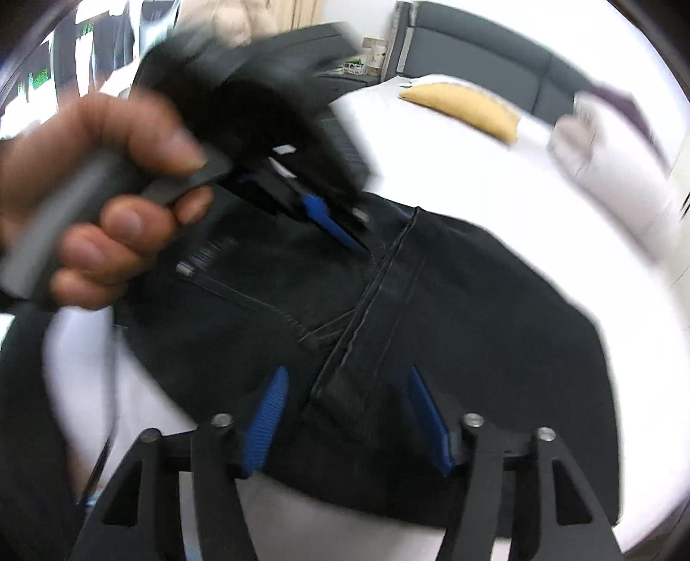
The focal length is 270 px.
(1) What's the depth to pixel <384, 124>? Tell me briefly.
Solution: 52.3 cm or so.
(2) What's the depth to pixel <512, 178>? Tell me briefly.
Solution: 48.9 cm or so.
(3) What's the depth to pixel <453, 268>? Tell me briefly.
Solution: 19.2 cm or so.
(4) What's the depth to the yellow pillow seen at <464, 110>? Tell me briefly.
Solution: 64.2 cm or so.
(5) What's the depth to pixel <451, 264>? Tell me briefly.
Solution: 19.5 cm or so.
(6) What's the depth to pixel <325, 276>? Tell me briefly.
Solution: 19.1 cm or so.
(7) Along the viewing direction, how far away is pixel <467, 144>? Tell me briefly.
Solution: About 55.9 cm from the camera.
